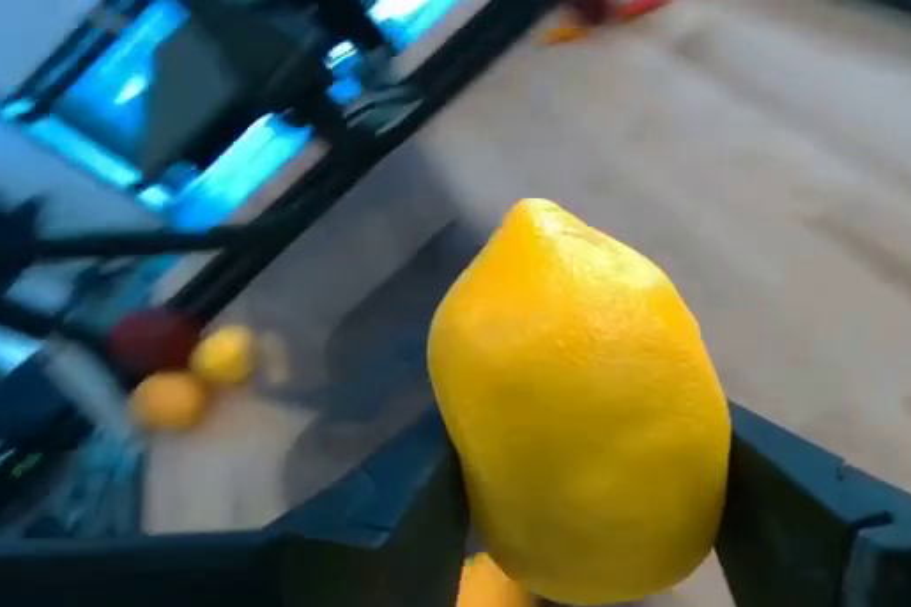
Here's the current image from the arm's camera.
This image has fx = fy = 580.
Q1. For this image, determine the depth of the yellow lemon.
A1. 80 mm.

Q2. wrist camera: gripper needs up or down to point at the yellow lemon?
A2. Up.

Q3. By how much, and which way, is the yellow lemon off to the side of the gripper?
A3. Left by 5 mm.

